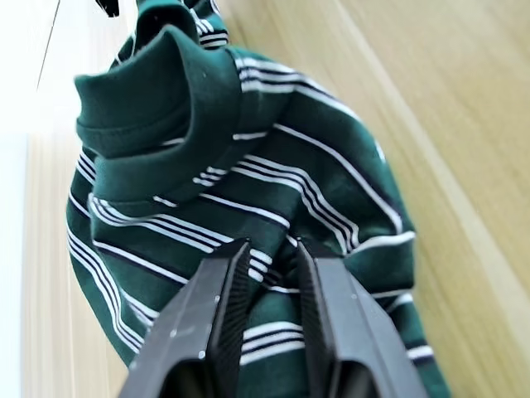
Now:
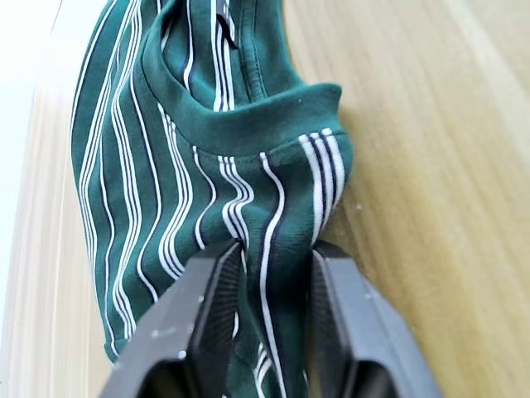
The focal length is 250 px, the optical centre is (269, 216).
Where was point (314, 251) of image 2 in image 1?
on the gripper
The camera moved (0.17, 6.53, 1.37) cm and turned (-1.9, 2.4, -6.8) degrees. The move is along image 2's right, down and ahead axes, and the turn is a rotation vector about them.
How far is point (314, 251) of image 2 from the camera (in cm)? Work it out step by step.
In image 1: it moves with the camera, so can't triangulate
Depth ≈ 8.0 cm
